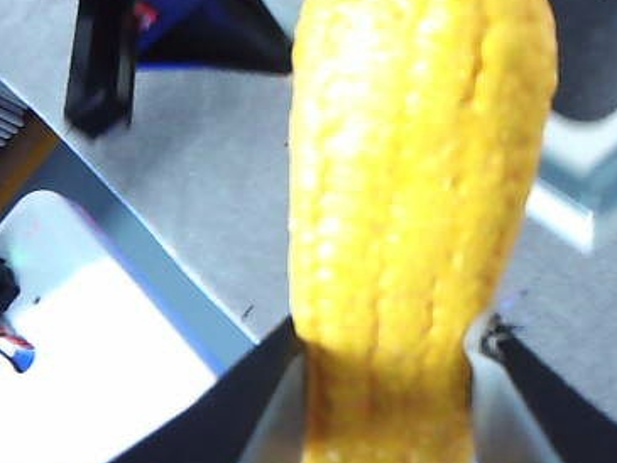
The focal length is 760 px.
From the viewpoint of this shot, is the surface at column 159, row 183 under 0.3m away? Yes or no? no
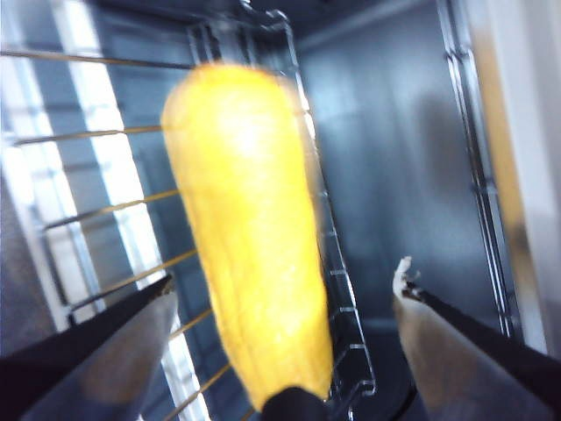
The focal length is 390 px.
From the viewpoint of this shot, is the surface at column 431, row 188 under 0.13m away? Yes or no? no
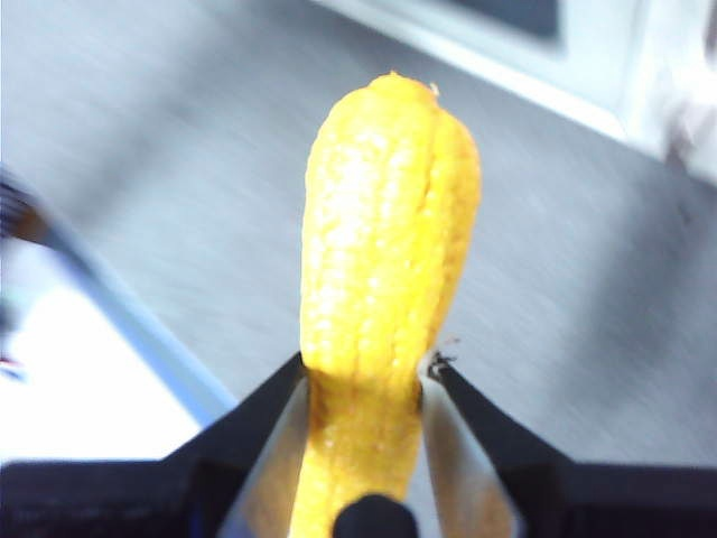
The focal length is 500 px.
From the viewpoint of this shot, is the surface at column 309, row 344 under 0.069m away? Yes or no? no
